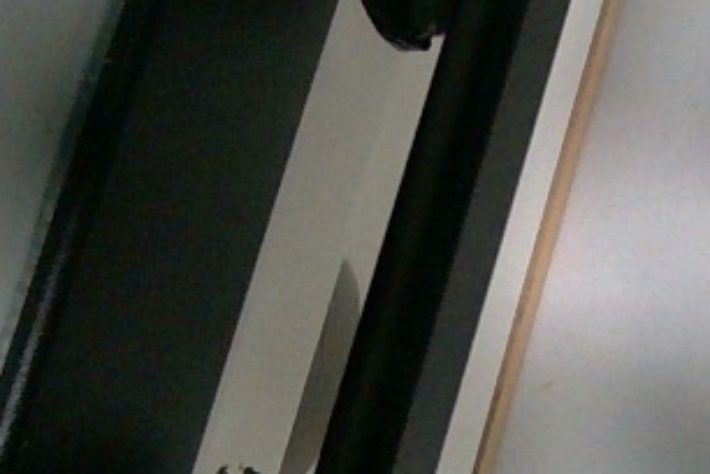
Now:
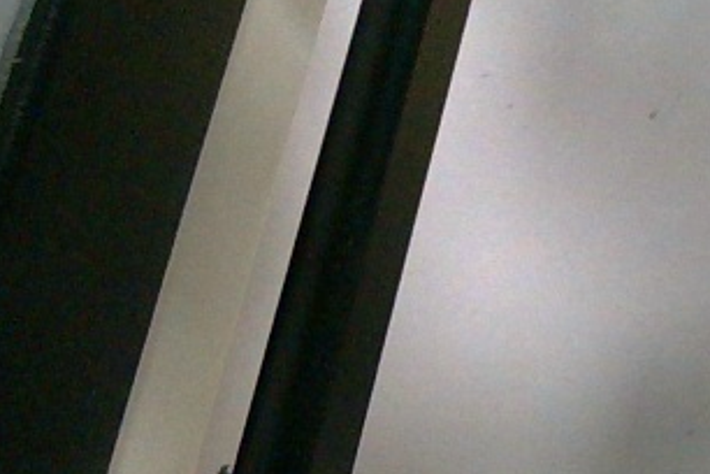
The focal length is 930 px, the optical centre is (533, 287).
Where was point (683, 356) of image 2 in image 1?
out of view
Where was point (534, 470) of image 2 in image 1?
out of view
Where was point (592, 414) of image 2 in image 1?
out of view
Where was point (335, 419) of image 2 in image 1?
on the gripper
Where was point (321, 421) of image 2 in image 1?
on the gripper
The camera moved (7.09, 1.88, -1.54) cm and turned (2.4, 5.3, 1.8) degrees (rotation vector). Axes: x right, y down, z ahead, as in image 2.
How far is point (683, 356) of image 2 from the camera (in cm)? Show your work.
In image 1: out of view, so can't triangulate
Estimated depth: about 24.2 cm
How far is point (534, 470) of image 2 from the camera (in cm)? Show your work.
In image 1: out of view, so can't triangulate
Estimated depth: about 24.3 cm
